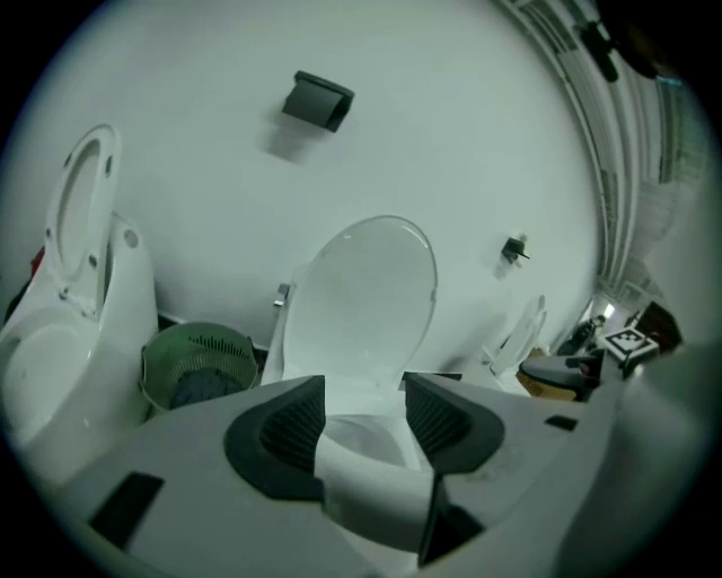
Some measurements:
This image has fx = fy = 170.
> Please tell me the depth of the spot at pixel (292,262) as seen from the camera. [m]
Roughly 0.585 m.
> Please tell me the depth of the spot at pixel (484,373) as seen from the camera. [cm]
It's roughly 79.5 cm from the lens.
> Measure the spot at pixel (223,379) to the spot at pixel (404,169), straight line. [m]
Somewhere around 1.014 m.
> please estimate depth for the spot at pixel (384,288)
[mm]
I'd estimate 377 mm.
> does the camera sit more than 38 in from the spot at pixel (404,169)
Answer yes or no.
No.
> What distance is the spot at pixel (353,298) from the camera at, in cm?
Depth: 36.2 cm.
